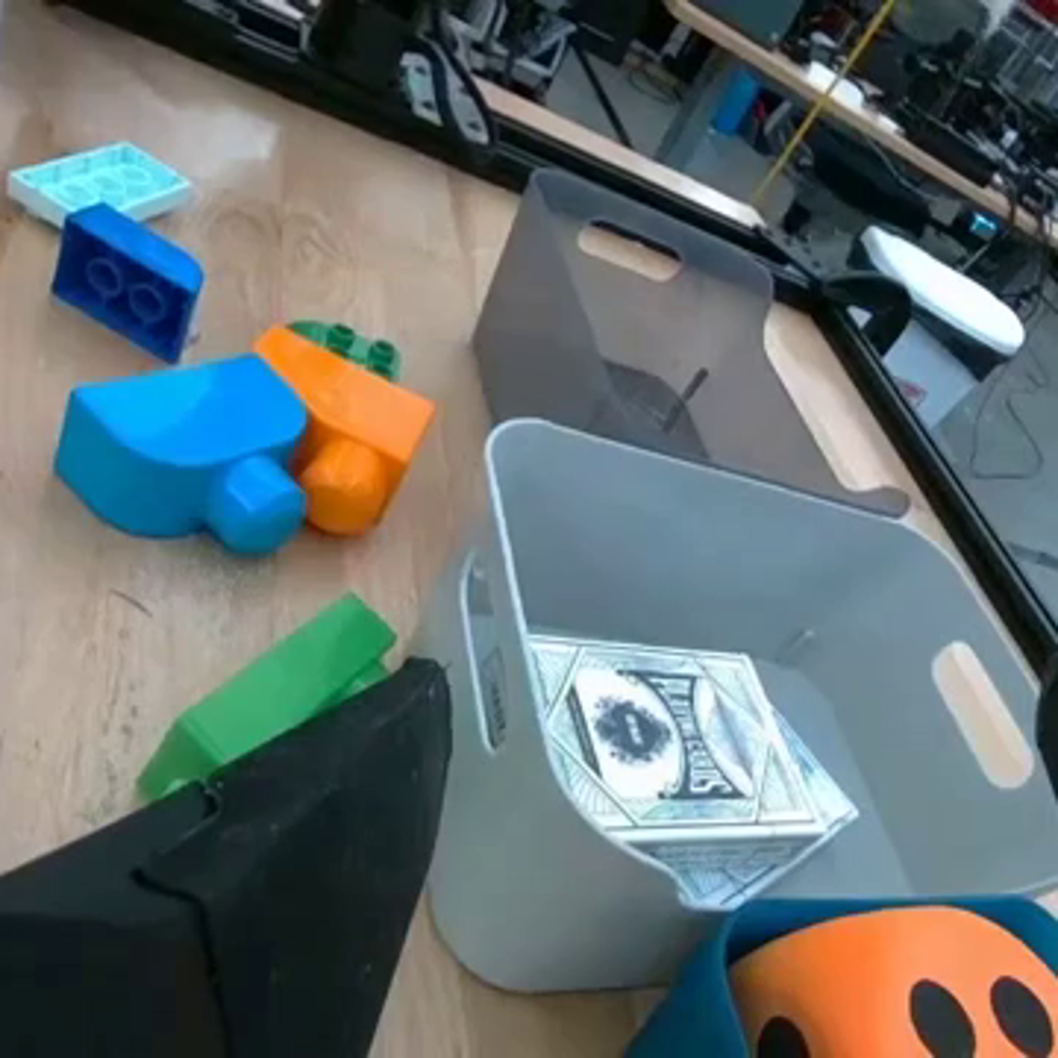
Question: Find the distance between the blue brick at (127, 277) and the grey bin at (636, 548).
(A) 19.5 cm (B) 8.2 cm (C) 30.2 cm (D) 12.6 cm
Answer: A

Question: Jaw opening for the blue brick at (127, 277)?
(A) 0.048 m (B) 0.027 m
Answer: A

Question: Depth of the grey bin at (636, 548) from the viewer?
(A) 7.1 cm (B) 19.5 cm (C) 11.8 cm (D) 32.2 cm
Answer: D

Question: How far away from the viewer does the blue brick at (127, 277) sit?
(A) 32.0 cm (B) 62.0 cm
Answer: A

